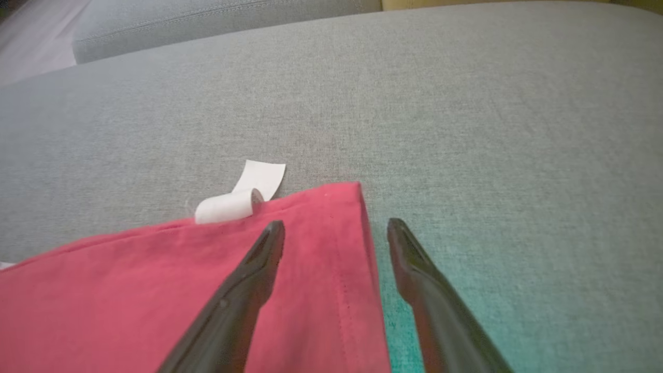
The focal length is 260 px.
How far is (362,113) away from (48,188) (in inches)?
8.98

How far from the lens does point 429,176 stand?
14.1cm

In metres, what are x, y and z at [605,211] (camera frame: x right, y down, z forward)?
(0.137, 0.002, 0.122)

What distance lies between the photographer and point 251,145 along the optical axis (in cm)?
16.5

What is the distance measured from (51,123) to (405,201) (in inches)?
12.20

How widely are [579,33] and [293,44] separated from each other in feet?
0.789

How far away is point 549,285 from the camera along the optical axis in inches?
4.37

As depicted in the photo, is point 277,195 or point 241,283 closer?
point 241,283

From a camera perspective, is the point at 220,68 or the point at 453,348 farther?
the point at 220,68

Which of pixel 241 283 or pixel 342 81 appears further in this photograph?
pixel 342 81

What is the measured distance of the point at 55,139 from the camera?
20.2 centimetres

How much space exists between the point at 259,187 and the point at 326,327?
84mm

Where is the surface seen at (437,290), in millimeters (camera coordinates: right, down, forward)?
(31, 24, 74)

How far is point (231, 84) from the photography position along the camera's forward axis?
7.91 inches

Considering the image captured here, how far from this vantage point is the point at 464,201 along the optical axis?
13.2 cm

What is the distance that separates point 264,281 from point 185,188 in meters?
0.103

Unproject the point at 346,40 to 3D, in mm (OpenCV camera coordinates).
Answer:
(12, -143, 217)

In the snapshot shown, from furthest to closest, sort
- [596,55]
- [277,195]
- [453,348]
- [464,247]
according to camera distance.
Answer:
1. [596,55]
2. [277,195]
3. [464,247]
4. [453,348]

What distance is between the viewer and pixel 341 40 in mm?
219

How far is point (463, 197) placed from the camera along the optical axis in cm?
13.4

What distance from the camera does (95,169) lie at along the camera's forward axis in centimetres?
17.5

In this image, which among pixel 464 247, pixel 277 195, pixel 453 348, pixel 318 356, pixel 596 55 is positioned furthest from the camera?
pixel 596 55

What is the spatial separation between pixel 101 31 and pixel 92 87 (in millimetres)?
293
